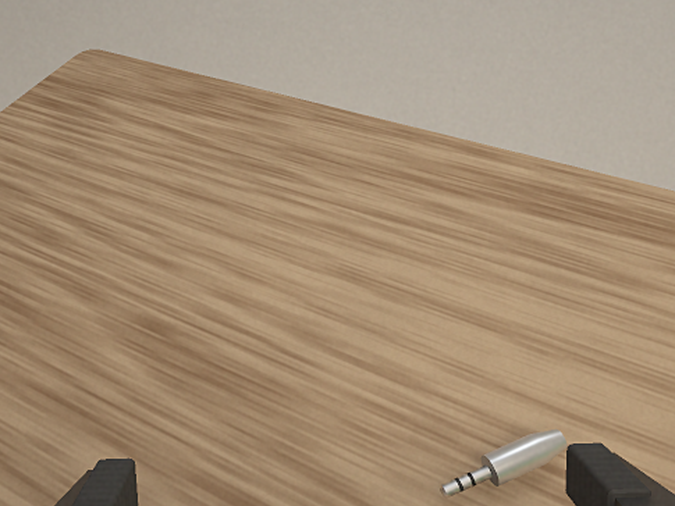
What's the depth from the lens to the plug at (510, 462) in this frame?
Relative to the camera, the plug at (510, 462) sits at a depth of 185 mm.
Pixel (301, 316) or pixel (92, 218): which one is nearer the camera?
Of the two, pixel (301, 316) and pixel (92, 218), the one nearest the camera is pixel (301, 316).
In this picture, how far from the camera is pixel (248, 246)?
The photo places pixel (248, 246) at a depth of 257 mm.
